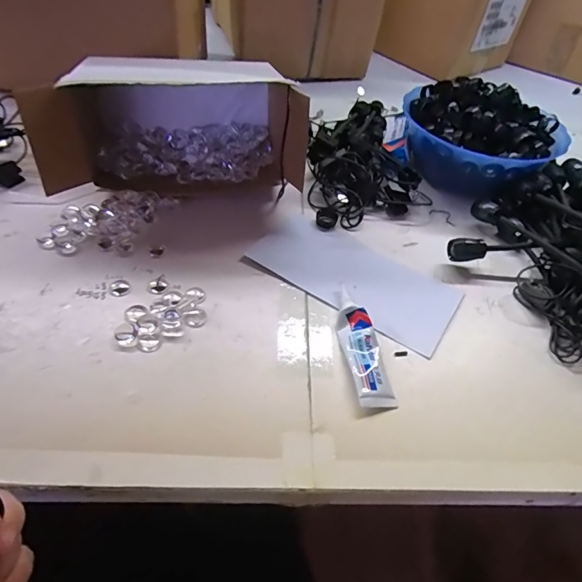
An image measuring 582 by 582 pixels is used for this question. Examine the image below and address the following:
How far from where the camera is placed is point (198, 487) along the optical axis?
1.078 ft

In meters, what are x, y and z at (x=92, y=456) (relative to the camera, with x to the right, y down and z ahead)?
(-0.155, 0.129, 0.341)

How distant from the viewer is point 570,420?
1.265ft

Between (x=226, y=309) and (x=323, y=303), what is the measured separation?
0.346 ft

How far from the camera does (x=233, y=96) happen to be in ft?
2.069

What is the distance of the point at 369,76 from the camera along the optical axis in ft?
3.019

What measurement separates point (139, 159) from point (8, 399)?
35.1 centimetres

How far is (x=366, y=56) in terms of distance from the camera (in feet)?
2.919

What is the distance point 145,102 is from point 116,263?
26.3 cm

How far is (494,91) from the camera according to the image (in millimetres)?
652

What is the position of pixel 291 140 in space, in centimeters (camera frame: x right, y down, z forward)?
(0.1, -17.0, 48.8)

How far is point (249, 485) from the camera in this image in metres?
0.332

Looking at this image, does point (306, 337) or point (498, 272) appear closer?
point (306, 337)

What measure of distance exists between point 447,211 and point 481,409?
1.015ft

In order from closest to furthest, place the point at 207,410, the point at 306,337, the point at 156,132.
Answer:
the point at 207,410 → the point at 306,337 → the point at 156,132

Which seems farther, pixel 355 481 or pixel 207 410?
pixel 207 410

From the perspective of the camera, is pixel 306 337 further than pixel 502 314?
No

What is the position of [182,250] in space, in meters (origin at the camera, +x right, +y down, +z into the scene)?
(-0.127, -0.047, 0.508)

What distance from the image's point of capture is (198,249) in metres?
0.514

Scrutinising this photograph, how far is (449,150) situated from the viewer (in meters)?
0.580

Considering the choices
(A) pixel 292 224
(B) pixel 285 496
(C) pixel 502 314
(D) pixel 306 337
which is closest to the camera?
(B) pixel 285 496

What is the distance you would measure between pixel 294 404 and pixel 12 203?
43.0 cm

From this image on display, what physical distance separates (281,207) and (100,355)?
298 mm
